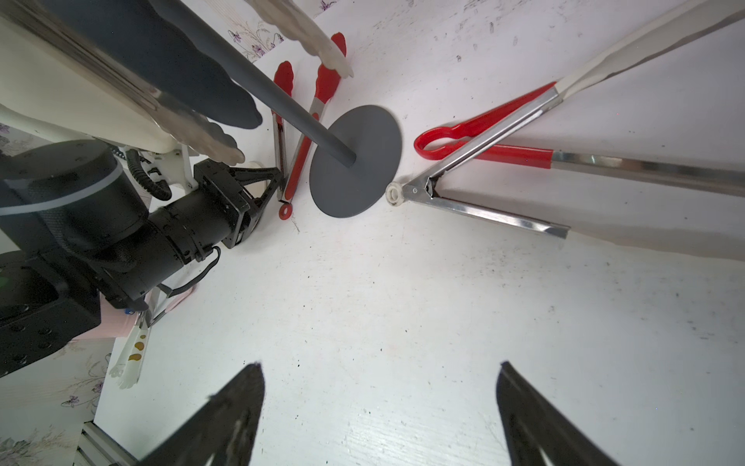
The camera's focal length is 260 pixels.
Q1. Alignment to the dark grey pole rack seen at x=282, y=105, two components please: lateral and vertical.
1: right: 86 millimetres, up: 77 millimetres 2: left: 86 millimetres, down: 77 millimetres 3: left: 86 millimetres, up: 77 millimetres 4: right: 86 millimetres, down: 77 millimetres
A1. 3

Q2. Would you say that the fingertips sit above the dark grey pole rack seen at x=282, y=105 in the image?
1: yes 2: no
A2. 2

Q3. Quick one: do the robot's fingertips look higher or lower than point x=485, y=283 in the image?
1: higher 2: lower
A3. 2

